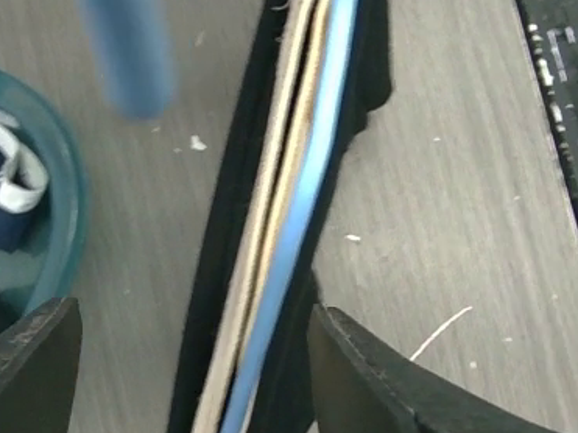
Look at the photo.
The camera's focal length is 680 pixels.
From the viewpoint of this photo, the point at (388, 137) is 39.3 cm away.
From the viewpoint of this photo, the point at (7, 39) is 41.9 cm away.
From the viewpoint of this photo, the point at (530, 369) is 37.4 cm away.
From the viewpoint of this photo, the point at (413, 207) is 38.8 cm away.
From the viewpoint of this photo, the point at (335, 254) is 38.9 cm away.
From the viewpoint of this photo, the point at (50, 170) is 31.9 cm away.
